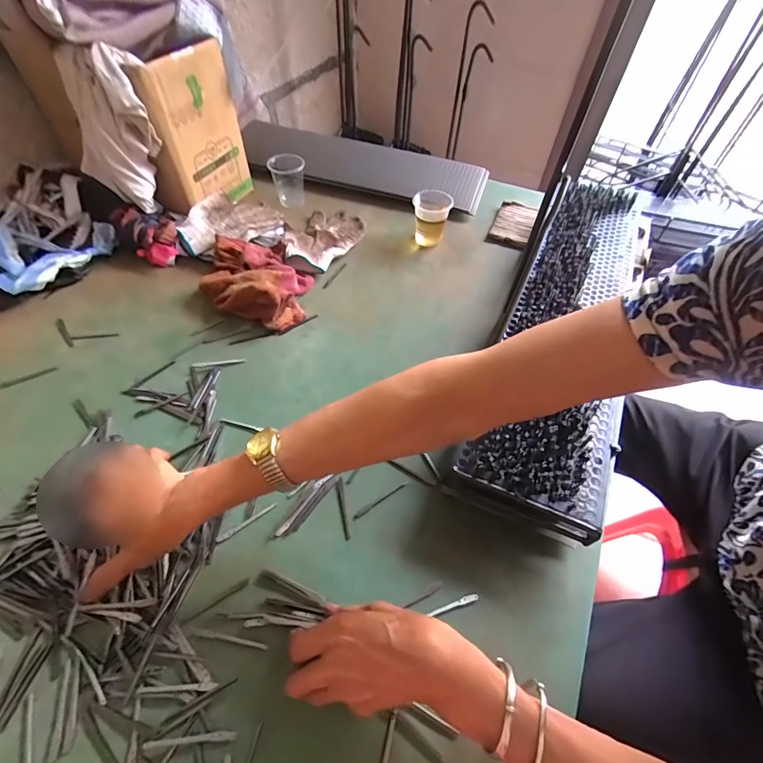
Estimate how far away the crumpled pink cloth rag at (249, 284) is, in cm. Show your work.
Edge pixels: (202, 277), (306, 317)
True size ≈ 17.5 cm
Apparent size = sqrt((306 - 202)^2 + (317 - 277)^2) = 111 px
Focal length ≈ 390 px
Depth = focal length * true size / apparent size = 390 * 17.5 / 111 = 61.5 cm
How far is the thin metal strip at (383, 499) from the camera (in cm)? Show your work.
Edge pixels: (352, 519), (406, 481)
True size ≈ 7.2 cm
Apparent size = sqrt((406 - 352)^2 + (519 - 481)^2) = 66 px
Depth = focal length * true size / apparent size = 390 * 7.2 / 66 = 42.5 cm
